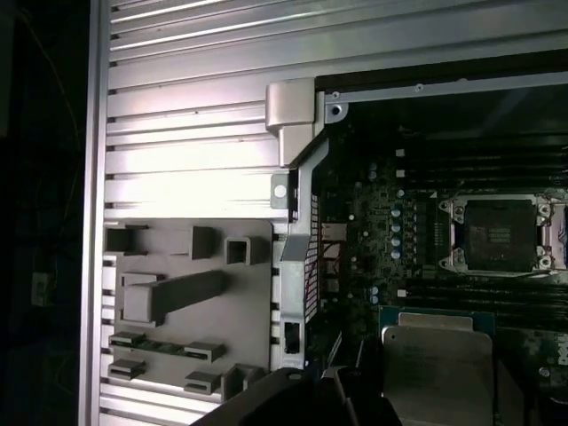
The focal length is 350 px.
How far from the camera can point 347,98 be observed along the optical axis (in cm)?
20.8

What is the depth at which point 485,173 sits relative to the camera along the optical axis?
0.980 ft

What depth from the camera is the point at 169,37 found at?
390 millimetres

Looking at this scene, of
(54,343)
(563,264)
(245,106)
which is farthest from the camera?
(54,343)

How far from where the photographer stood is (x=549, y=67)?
176 mm

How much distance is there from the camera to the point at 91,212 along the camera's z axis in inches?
16.16

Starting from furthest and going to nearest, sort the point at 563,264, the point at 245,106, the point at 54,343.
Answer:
the point at 54,343 > the point at 245,106 > the point at 563,264

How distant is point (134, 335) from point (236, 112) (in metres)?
0.258

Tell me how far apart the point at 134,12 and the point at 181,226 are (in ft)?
0.862

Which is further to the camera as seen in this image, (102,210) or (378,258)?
(102,210)

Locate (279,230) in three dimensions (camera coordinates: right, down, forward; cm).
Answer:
(-0.3, 1.0, 34.0)

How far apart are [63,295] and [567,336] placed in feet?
5.791

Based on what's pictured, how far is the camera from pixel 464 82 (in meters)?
0.188

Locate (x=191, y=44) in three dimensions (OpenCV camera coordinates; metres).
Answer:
(-0.099, -0.190, 0.380)

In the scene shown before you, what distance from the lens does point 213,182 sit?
360 mm

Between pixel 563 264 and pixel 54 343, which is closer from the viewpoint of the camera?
pixel 563 264

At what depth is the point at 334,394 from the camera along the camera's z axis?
122 millimetres

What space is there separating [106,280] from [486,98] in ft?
1.330

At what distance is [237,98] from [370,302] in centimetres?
23.7

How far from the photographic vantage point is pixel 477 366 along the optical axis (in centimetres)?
15.2

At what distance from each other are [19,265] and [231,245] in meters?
1.725

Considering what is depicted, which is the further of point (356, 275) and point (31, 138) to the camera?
point (31, 138)

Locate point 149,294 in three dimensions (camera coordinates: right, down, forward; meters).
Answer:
(-0.098, 0.055, 0.259)
